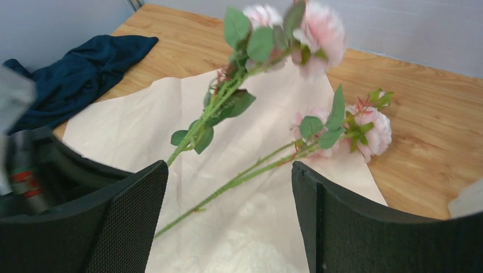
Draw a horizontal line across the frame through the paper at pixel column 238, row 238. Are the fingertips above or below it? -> above
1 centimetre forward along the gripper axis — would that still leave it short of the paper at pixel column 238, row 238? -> yep
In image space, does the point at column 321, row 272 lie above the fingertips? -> nope
